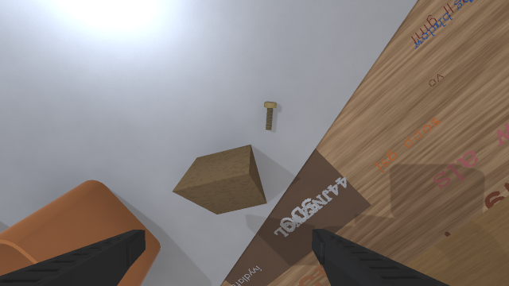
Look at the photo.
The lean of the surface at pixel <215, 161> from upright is 0°.
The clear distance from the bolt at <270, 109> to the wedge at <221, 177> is 1.8 centimetres.
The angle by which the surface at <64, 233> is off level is 90°.
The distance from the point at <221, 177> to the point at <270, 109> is 6.5 centimetres.
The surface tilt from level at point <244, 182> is 45°.
